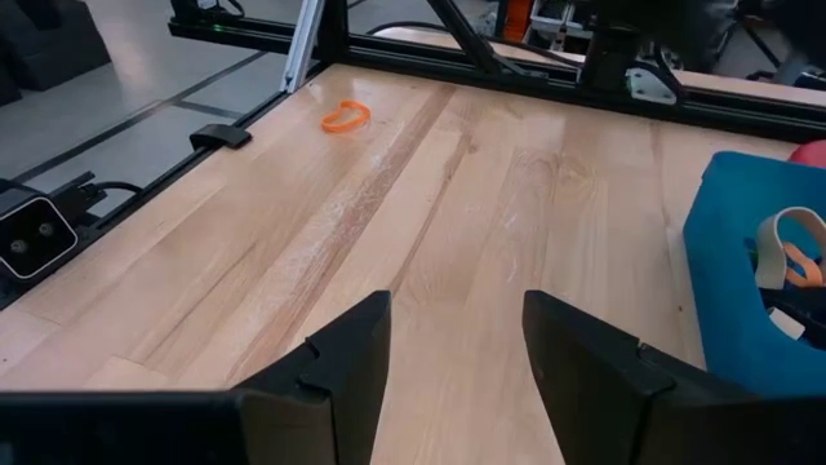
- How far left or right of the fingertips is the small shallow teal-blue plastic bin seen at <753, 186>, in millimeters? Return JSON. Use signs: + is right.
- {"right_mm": 252}
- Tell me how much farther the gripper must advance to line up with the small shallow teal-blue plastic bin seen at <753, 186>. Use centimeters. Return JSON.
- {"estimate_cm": 22.0}
